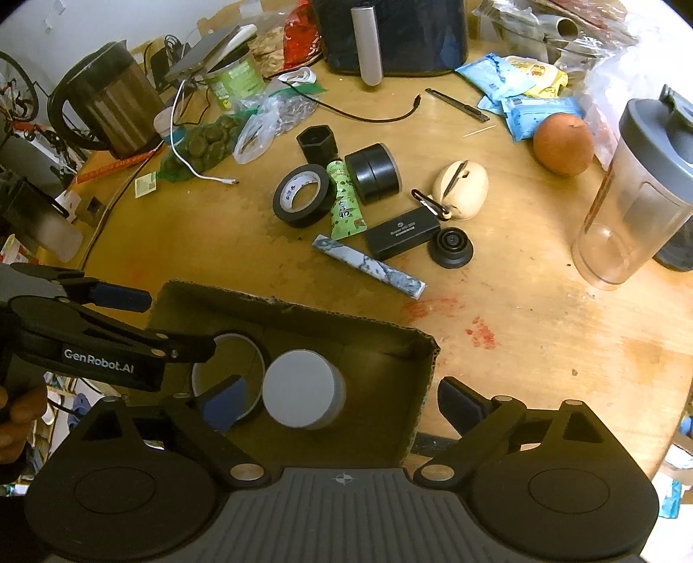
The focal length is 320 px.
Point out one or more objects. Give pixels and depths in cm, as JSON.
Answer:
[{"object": "marbled bar", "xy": [368, 266], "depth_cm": 28.7}, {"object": "green tube", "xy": [344, 204], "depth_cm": 31.4}, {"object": "cardboard box", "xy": [427, 347], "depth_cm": 19.8}, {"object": "white-topped cylinder", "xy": [301, 390], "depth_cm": 21.3}]

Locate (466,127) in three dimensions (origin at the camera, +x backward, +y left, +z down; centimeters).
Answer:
(-34.7, -14.5, -22.5)

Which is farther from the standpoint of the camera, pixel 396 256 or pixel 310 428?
pixel 396 256

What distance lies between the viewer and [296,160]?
1.235 feet

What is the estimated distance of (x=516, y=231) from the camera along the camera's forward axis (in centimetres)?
28.1

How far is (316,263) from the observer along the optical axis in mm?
313

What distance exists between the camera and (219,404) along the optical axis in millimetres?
99

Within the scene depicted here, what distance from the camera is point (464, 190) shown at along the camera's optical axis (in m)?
0.268

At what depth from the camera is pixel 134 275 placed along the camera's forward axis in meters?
0.360

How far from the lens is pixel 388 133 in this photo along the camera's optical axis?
353 millimetres

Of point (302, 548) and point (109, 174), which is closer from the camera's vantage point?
point (302, 548)

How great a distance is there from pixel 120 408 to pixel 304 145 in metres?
0.324

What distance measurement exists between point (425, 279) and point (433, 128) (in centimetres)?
21.3

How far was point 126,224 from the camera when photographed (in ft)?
1.331

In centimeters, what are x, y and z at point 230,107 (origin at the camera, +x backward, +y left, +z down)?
(-45.2, 20.7, -34.0)

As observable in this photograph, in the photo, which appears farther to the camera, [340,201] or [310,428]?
[340,201]

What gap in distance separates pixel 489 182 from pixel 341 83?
0.994ft

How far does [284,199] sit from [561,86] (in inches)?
17.37
